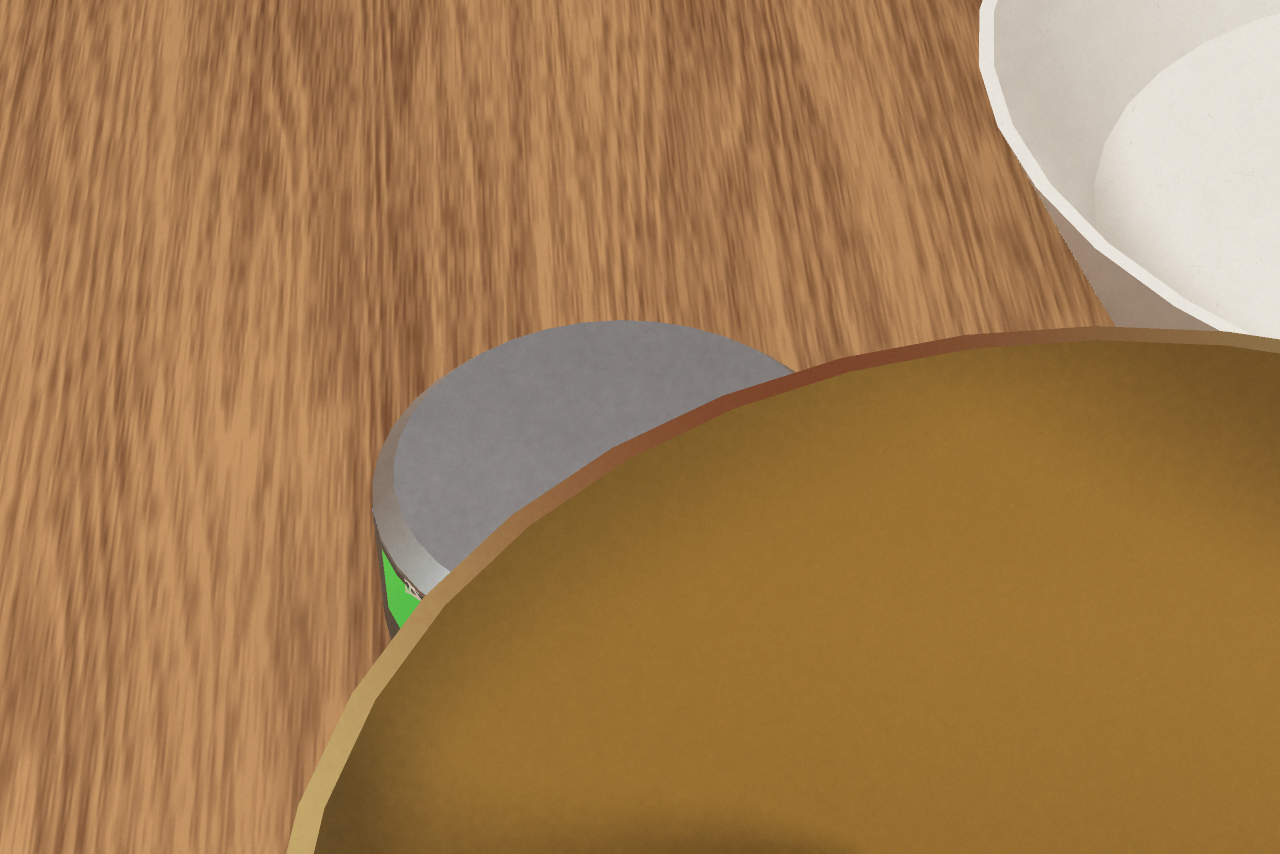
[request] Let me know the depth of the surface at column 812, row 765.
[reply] 15.6 in.
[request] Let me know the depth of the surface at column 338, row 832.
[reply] 11.8 in.
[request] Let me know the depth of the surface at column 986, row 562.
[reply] 14.9 in.
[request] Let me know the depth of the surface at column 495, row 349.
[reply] 19.0 in.
